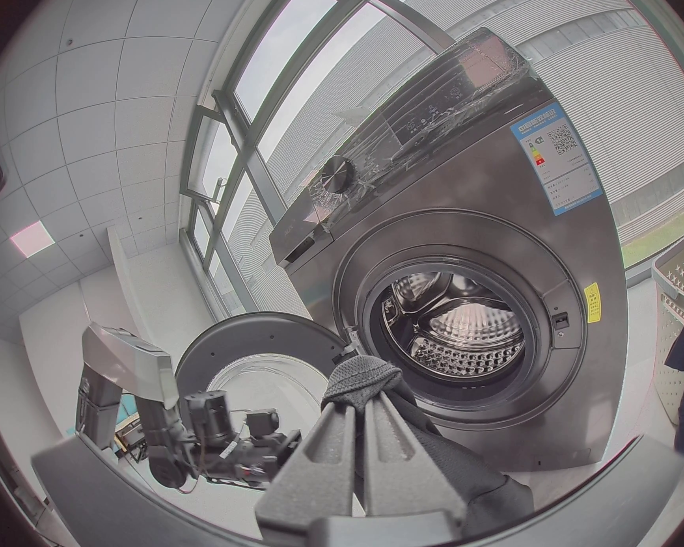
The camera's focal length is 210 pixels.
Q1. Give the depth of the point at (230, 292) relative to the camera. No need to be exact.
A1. About 298 centimetres.

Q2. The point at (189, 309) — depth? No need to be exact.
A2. Approximately 308 centimetres.

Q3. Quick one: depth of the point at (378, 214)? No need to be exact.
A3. I'd estimate 29 centimetres.

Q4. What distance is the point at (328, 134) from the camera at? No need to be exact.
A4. Somewhere near 115 centimetres.

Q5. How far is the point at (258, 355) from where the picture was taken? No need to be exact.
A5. Roughly 38 centimetres from the viewpoint.

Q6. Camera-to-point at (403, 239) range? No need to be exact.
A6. 29 centimetres, roughly.

